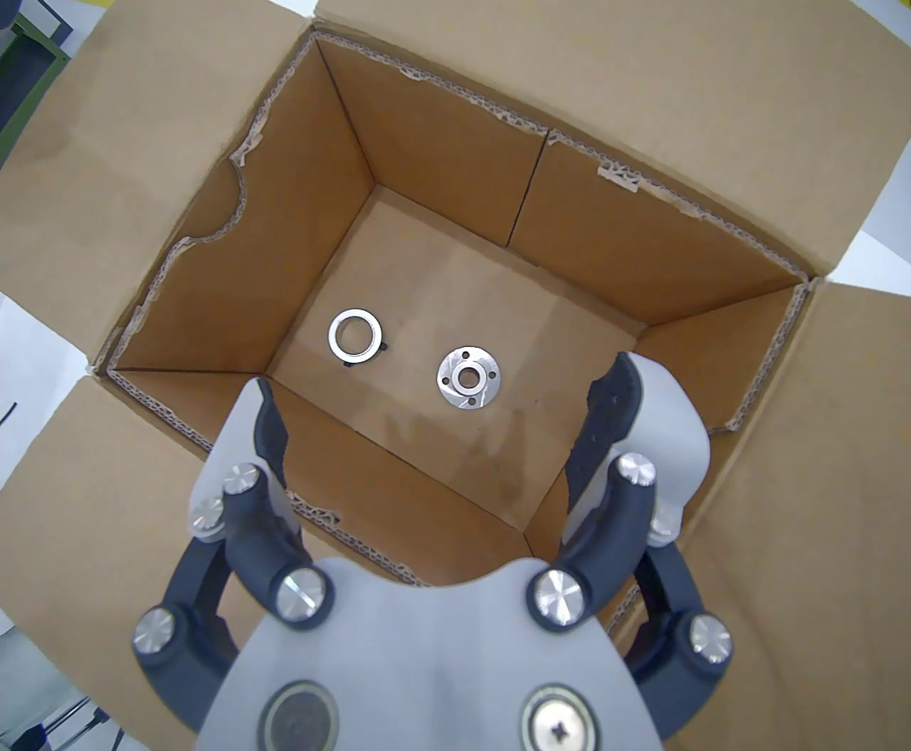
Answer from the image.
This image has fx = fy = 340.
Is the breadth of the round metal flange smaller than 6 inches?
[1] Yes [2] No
1

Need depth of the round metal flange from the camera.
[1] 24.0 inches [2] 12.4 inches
2

